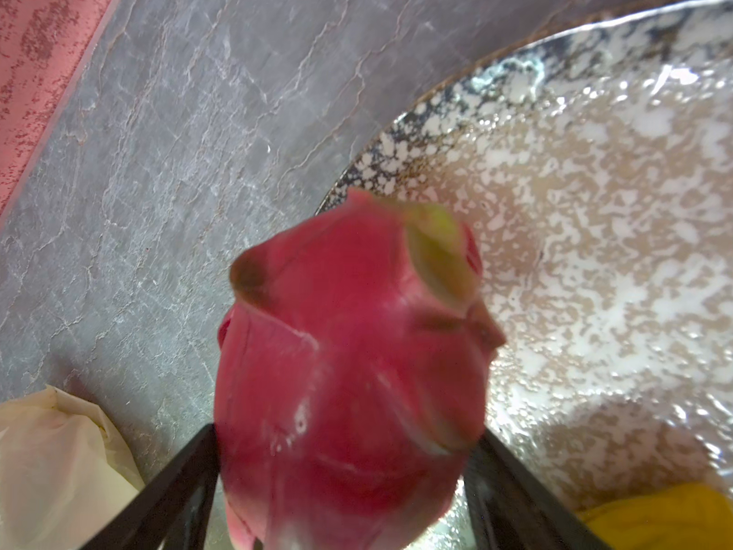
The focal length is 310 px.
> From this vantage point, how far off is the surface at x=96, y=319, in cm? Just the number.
24.3
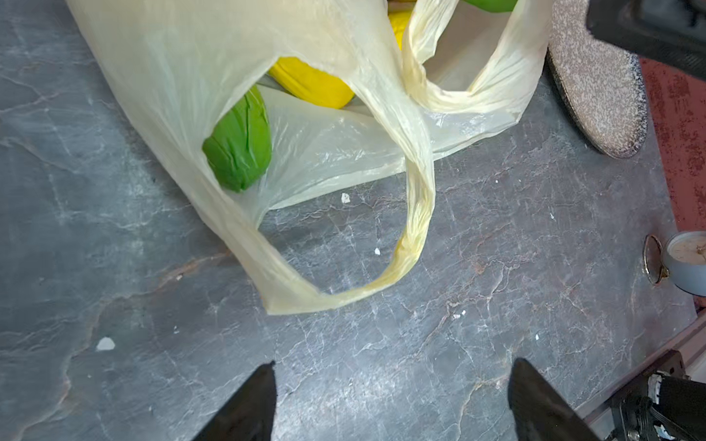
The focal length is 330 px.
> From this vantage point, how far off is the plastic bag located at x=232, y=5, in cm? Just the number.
12.5
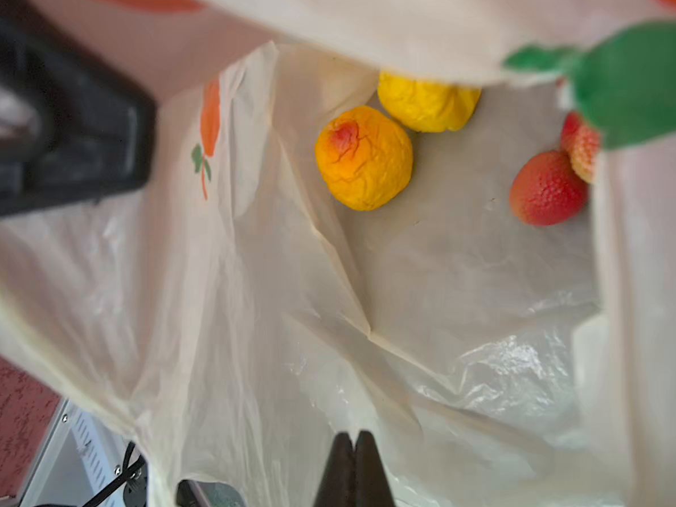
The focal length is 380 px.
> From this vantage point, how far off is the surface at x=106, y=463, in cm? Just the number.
44.5
